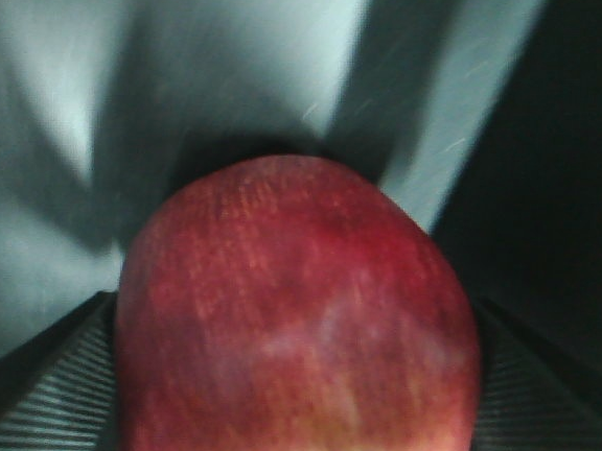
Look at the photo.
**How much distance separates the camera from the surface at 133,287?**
The camera is 102 millimeters from the surface at 133,287.

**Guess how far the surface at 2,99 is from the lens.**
Roughly 106 millimeters from the viewpoint.

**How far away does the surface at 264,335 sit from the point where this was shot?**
Depth: 87 millimeters.

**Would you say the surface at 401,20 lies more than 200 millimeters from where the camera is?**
No

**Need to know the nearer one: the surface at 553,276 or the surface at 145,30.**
That's the surface at 145,30.

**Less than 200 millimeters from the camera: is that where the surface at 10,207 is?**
Yes

